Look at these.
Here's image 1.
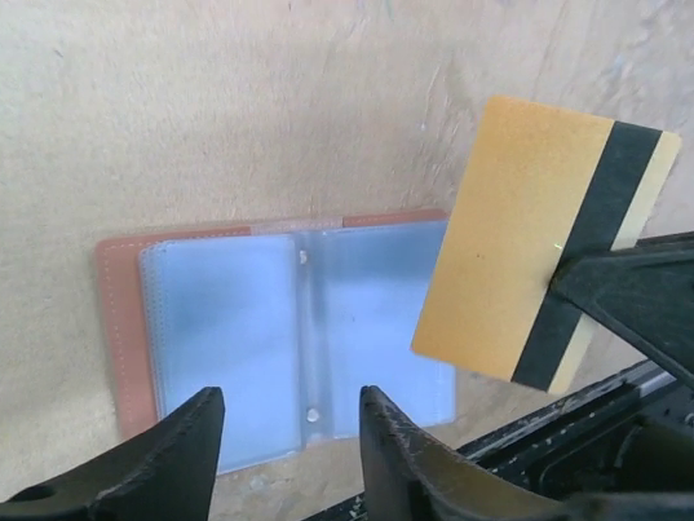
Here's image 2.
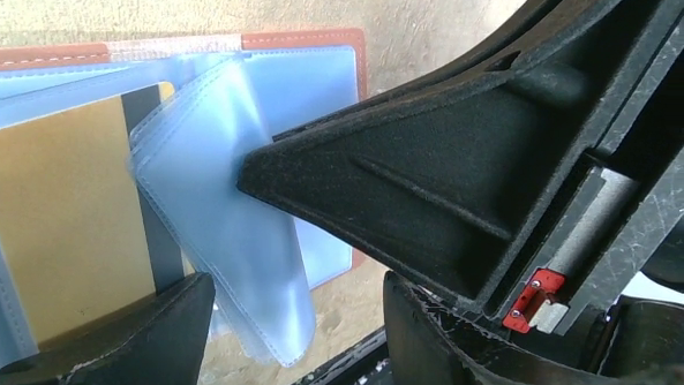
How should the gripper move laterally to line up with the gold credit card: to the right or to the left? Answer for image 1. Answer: Right
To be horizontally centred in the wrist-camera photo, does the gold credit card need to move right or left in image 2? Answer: Right
